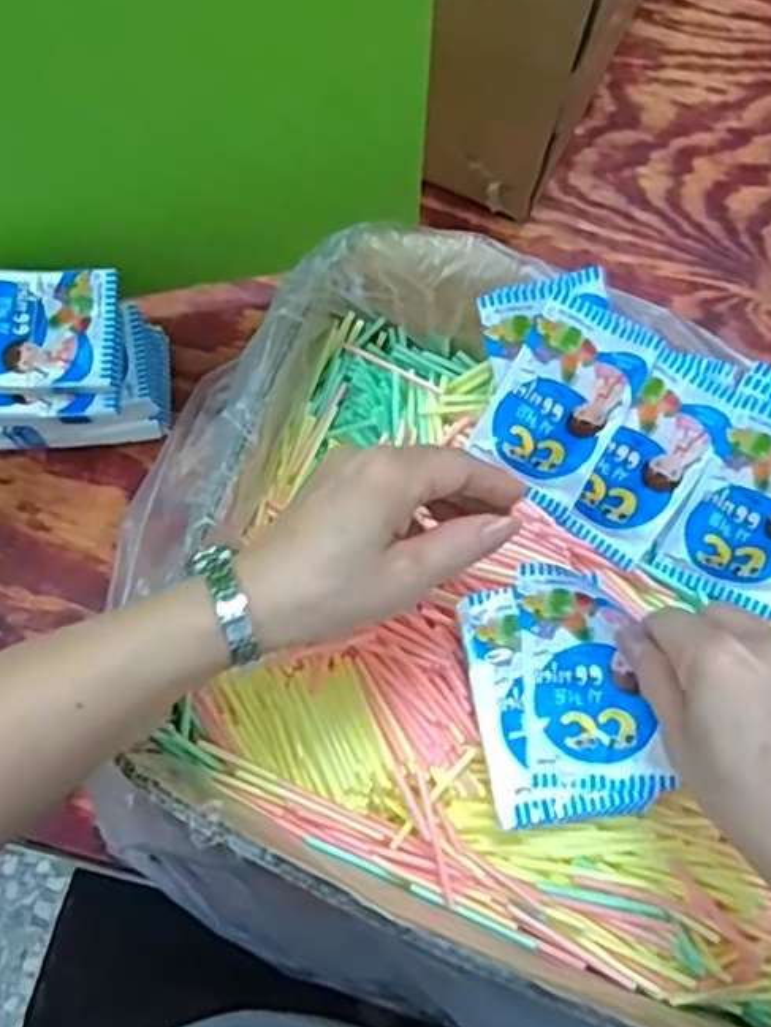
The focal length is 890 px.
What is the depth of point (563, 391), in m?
0.448
